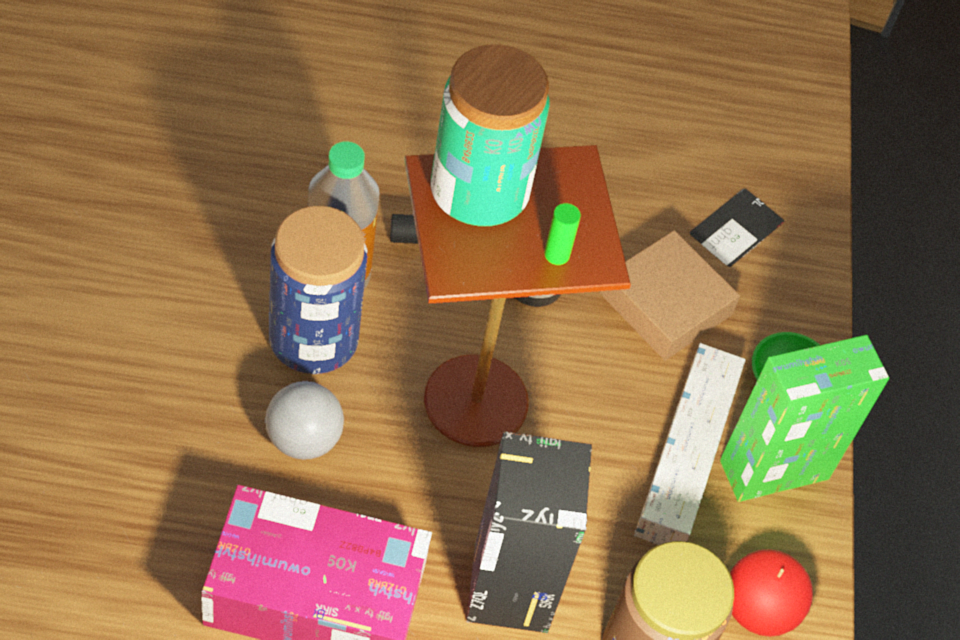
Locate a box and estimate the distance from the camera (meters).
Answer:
(690, 447), 1.540 meters

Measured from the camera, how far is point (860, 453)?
241.9cm

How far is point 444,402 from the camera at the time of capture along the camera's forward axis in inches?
61.78

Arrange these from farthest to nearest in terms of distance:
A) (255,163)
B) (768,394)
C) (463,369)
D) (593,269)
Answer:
(255,163) → (463,369) → (768,394) → (593,269)

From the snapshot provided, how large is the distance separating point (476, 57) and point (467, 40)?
56.4cm

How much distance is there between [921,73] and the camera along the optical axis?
111.09 inches

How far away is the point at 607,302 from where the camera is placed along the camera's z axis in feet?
5.44

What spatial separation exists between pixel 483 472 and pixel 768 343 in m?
0.30

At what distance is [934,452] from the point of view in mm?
2434

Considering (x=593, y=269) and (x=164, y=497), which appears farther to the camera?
(x=164, y=497)

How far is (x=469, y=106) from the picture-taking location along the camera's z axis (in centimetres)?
123.8

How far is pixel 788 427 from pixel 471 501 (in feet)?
0.92

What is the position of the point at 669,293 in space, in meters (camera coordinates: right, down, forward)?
(0.175, -0.024, 1.630)

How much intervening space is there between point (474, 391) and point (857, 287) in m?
1.16

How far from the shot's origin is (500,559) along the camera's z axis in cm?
136.1

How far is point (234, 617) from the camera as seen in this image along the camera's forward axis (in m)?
1.41

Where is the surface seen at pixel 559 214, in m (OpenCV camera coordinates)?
(0.058, -0.077, 1.293)

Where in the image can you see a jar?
(674,596)

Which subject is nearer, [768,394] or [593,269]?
[593,269]
